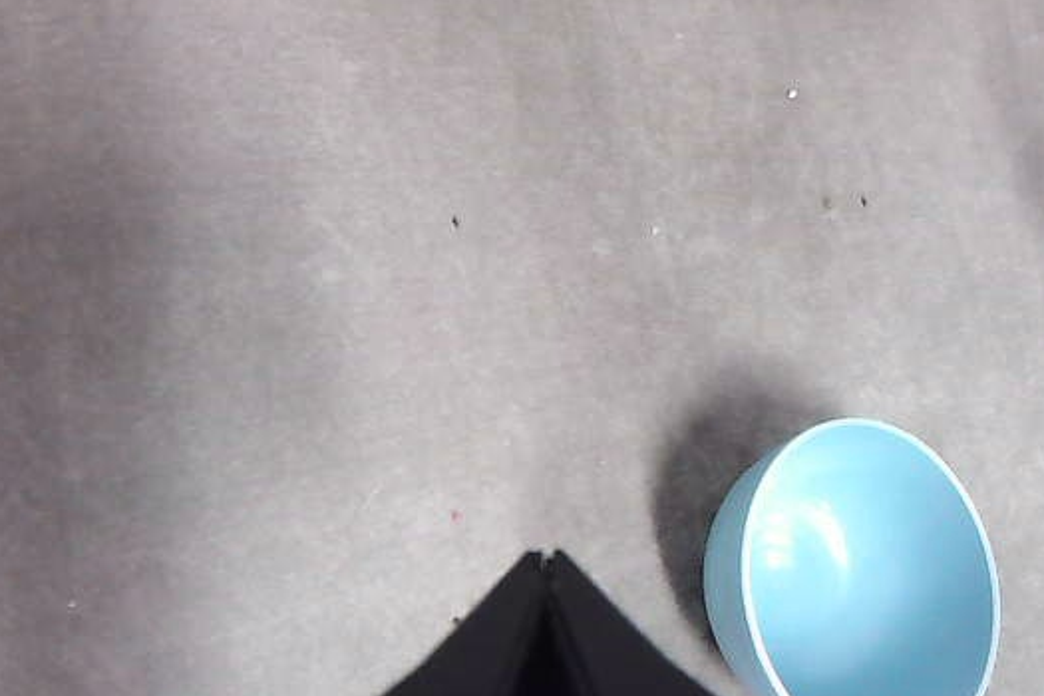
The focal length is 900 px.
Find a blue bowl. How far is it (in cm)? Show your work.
Location: (858, 583)
Opposite edges: (702, 585), (997, 585)
Apparent span = 997 - 702 = 295 px
True span ~ 11.5 cm
Distance from the camera = focal length * true span / apparent span = 900 * 11.5 / 295 = 35.1 cm
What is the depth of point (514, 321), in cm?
34.1
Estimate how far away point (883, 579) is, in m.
0.370
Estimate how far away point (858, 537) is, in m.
0.376
